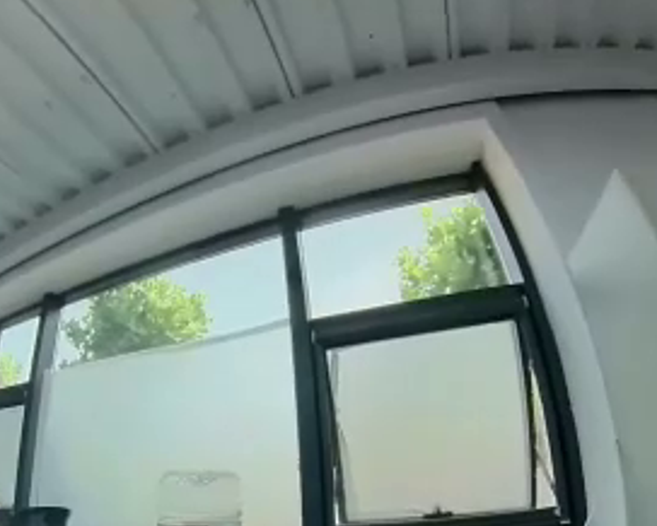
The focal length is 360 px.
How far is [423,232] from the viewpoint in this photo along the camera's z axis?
2.055 metres

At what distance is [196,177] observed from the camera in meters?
2.045

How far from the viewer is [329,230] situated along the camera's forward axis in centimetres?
216.9

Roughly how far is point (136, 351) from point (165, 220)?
0.808 m

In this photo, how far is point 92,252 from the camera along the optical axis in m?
2.130

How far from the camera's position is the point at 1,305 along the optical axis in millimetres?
2312

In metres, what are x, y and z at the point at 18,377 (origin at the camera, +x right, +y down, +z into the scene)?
(-2.436, 0.750, 2.125)

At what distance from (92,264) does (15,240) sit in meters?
0.698

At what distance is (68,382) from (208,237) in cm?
135.2

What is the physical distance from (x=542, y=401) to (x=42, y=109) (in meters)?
2.731

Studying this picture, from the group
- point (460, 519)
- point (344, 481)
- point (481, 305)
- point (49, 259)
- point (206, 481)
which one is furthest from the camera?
point (49, 259)

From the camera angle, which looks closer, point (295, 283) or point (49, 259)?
point (295, 283)

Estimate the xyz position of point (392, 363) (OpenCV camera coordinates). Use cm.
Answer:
(30.7, 44.5, 169.7)

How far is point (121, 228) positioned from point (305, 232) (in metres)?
1.089

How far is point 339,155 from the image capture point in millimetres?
1970

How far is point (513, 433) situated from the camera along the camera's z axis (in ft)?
4.817

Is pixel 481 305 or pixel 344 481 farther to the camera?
pixel 481 305

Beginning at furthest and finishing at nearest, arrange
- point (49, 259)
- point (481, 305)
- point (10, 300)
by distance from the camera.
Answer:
point (10, 300)
point (49, 259)
point (481, 305)

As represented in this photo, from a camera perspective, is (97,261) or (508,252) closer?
(508,252)

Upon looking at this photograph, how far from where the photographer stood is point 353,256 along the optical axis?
6.695 ft

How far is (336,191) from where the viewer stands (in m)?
2.179

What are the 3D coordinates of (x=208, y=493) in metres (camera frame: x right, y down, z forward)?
(-0.305, 0.620, 0.818)

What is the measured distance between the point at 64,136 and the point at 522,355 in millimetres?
2602
